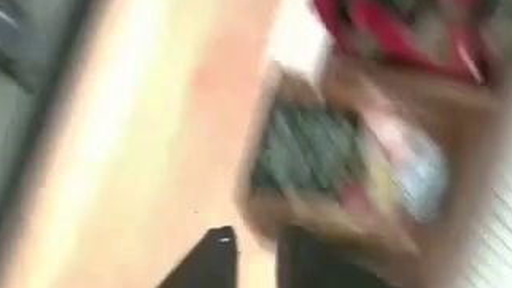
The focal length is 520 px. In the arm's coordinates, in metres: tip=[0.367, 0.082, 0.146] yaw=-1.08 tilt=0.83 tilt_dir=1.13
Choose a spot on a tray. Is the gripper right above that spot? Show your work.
Tray: pixel (453, 231)
Where the gripper would land: (414, 269)
Offset right in the image ≈ 0.020 m
Offset up in the image ≈ 0.014 m
Image right, in the arm's axes = (cos(yaw), sin(yaw)) = (cos(-1.08), sin(-1.08)) = (0.471, -0.882)
Image up, in the arm's axes = (-sin(yaw), cos(yaw)) = (0.882, 0.471)
Move = offset right × image right + offset up × image up = 0.020 × (0.471, -0.882) + 0.014 × (0.882, 0.471) = (0.022, -0.011) m
New position = tip + move = (0.367, 0.082) + (0.022, -0.011) = (0.389, 0.071) m
Length of the move = √(0.022² + (-0.011)²) = 0.025 m
Lined up (within 0.02 m)? 0.025 ≥ 0.02, so no
